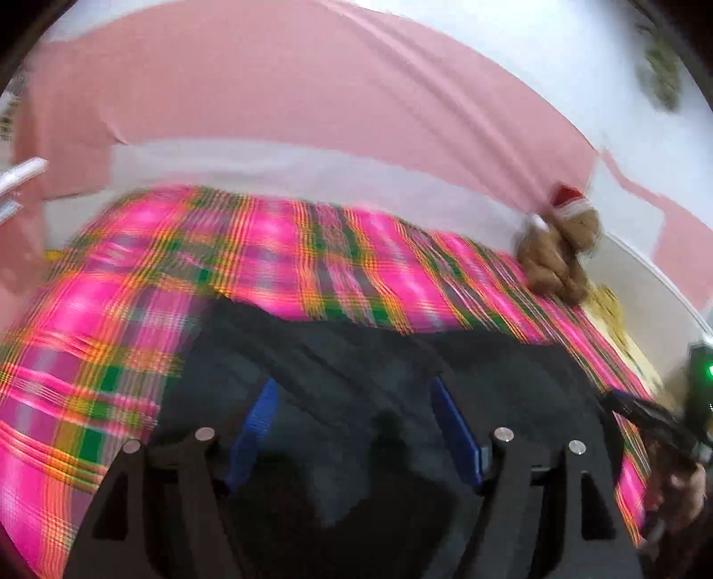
Q1. Tell me the distance between the spot at x=246, y=176 and the spot at x=399, y=295. [cm]
A1. 50.0 cm

Q2. Tell me how far into the scene the spot at x=272, y=95 sits, measured from the camera. [cm]
A2. 50.0 cm

Q3. distance camera the spot at x=246, y=176
[cm]
A3. 61.6 cm

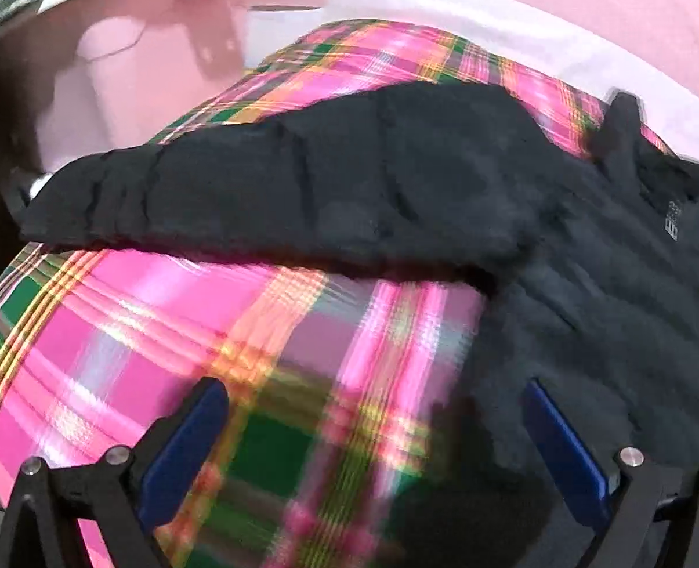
Q4. Tell me the distance between the spot at x=676, y=328 and the spot at x=310, y=456. [cm]
A4. 28.4 cm

Q5. Tell me how far into the scene the spot at x=676, y=328 sits, measured from the camera. [cm]
A5. 19.3 cm

Q6. distance camera the spot at x=376, y=552
[cm]
A6. 11.9 cm

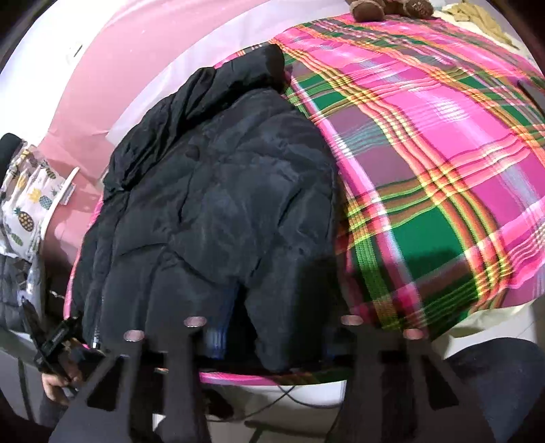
Q7. Tell me the distance between the spot at x=321, y=260 and the spot at x=201, y=245. [cm]
A7. 8.3 cm

Q8. Tell me how far into the scene the spot at x=223, y=267 sits, measured from the camera. [cm]
A8. 11.6 cm

Q9. distance camera the spot at x=185, y=198
[cm]
A9. 17.5 cm

